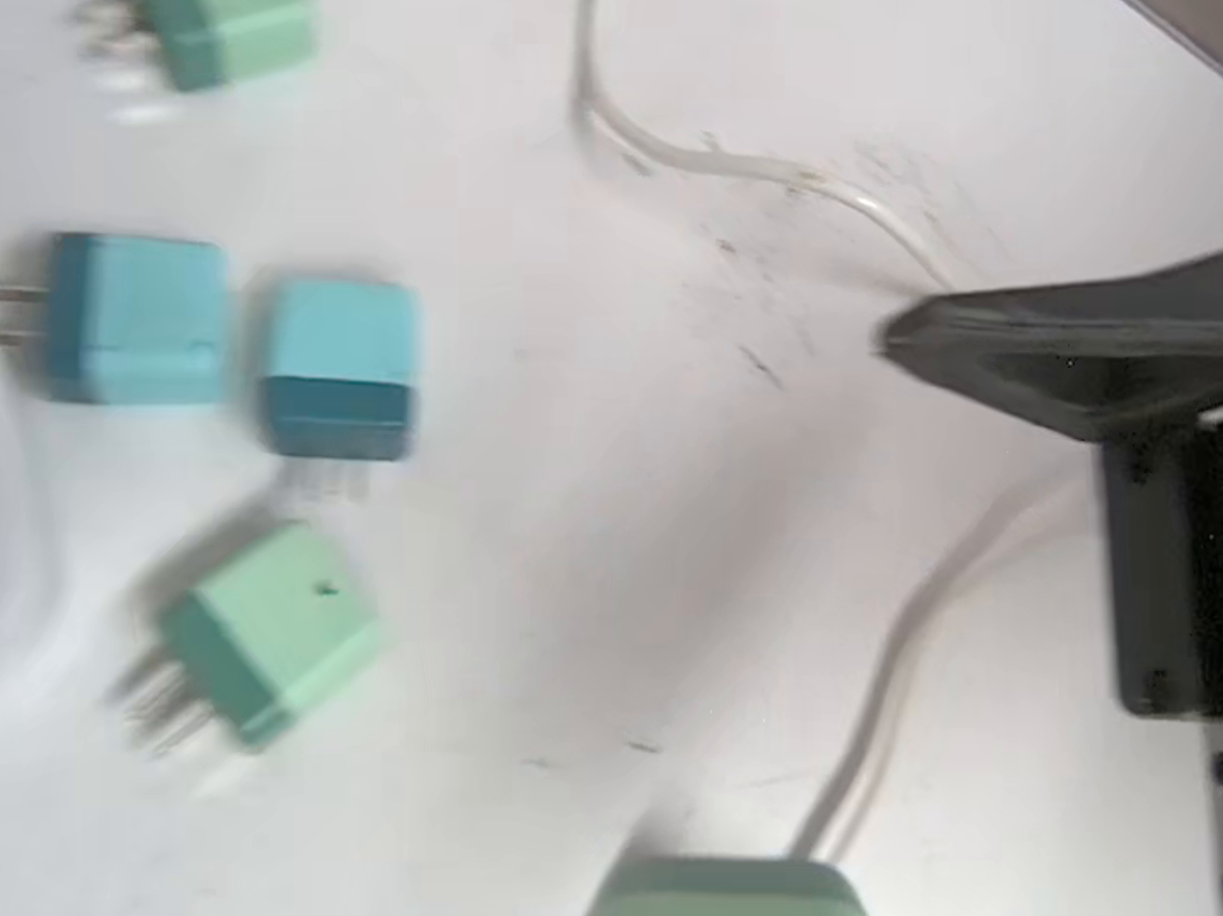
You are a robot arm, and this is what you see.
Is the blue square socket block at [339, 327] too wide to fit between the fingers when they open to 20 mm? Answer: Yes
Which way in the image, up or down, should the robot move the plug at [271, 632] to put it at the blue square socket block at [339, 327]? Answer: Up
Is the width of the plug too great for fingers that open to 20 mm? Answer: Yes
